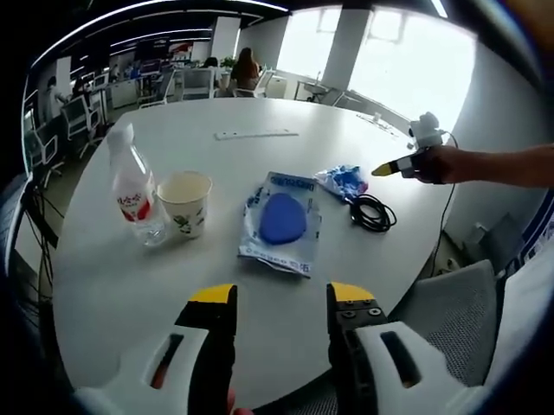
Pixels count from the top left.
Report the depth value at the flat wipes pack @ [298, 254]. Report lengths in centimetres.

25.7 centimetres.

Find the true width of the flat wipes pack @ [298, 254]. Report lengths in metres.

0.123 metres.

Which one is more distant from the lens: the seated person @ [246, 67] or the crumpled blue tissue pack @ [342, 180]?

The seated person.

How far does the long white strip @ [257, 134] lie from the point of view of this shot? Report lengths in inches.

21.5 inches.

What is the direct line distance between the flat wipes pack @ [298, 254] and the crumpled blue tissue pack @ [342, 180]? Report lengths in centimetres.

23.1 centimetres.

